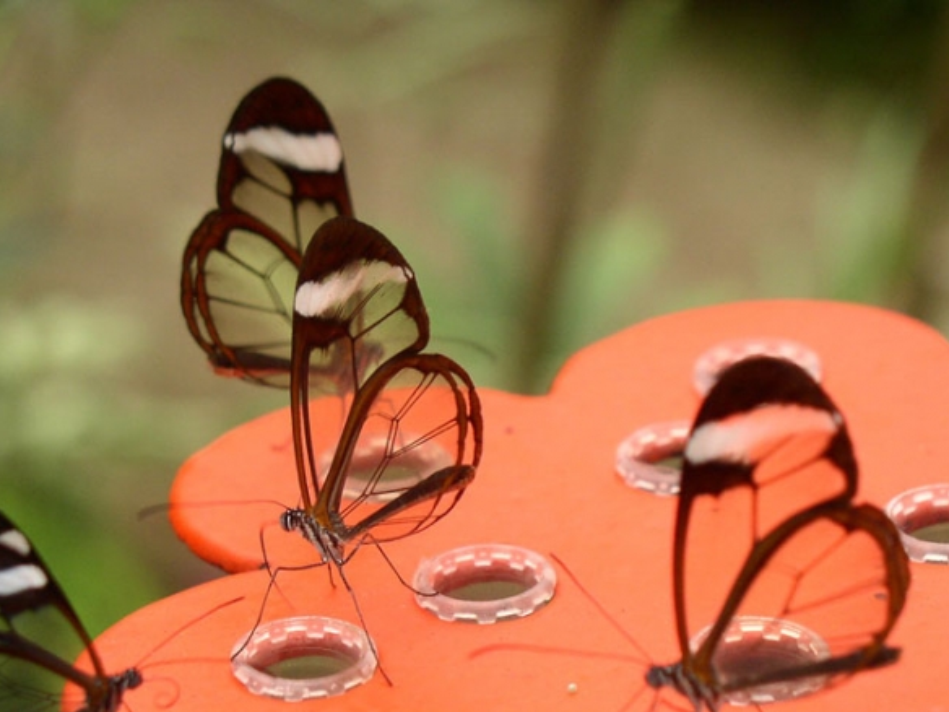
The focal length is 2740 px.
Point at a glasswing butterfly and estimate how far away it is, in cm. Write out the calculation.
Pixel: (371, 400)
Opposite edges: (355, 221), (387, 540)
Apparent span = √((387 - 355)² + (540 - 221)²) = 321 px
True span ≈ 3.0 cm
Depth = focal length × true span / apparent span = 2740 × 3.0 / 321 = 25.6 cm
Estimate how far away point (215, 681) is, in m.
0.241
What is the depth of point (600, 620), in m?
0.247
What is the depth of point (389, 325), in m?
0.260
